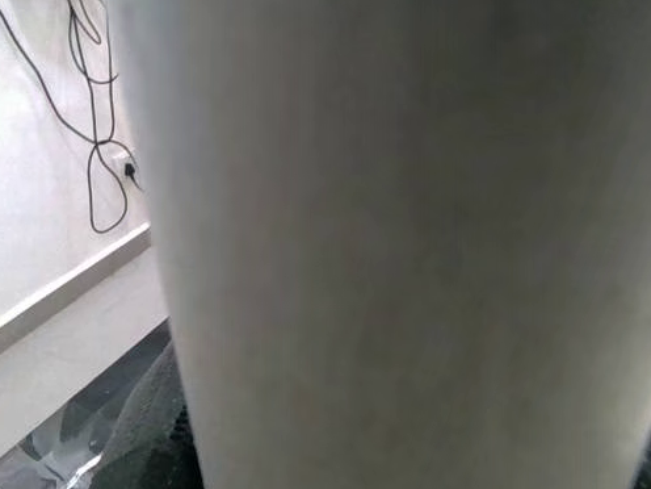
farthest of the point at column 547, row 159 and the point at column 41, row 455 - The point at column 41, row 455
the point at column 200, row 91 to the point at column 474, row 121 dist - 2.3 centimeters
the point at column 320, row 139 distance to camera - 4.4 centimeters
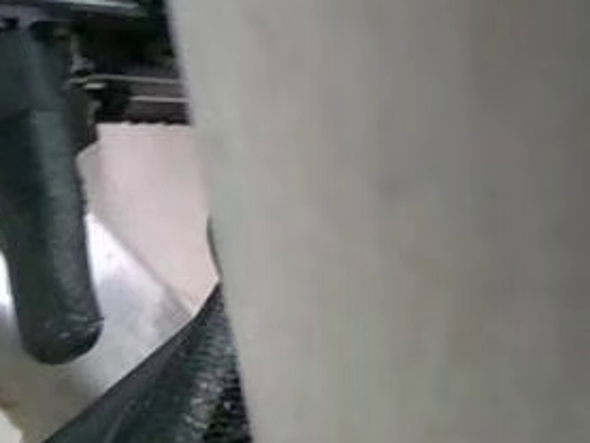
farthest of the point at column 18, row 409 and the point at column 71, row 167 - The point at column 18, row 409
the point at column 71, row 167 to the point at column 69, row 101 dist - 1.5 centimeters
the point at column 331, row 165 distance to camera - 5.0 centimeters
